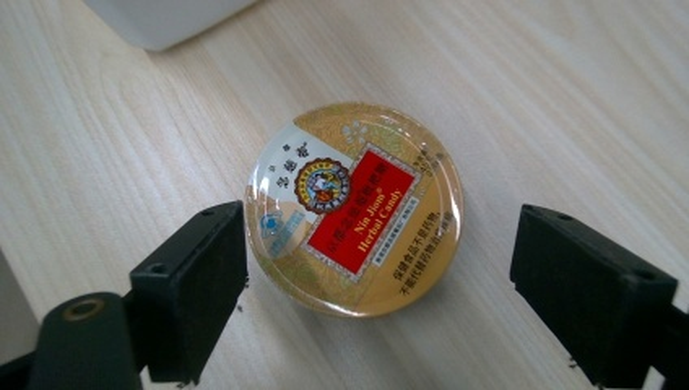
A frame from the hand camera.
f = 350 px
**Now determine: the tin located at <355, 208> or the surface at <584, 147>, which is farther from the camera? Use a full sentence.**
Of the tin located at <355, 208> and the surface at <584, 147>, the more distant from the viewpoint is the surface at <584, 147>.

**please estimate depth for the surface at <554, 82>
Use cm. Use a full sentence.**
The surface at <554, 82> sits 15.0 cm from the camera.

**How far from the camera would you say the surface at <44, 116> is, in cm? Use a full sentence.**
The z-distance from the camera to the surface at <44, 116> is 14.4 cm.

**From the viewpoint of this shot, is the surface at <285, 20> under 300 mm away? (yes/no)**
Yes.

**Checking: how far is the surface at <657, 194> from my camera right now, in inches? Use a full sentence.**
The surface at <657, 194> has a depth from the camera of 5.5 in.

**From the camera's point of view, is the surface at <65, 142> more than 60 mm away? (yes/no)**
Yes.

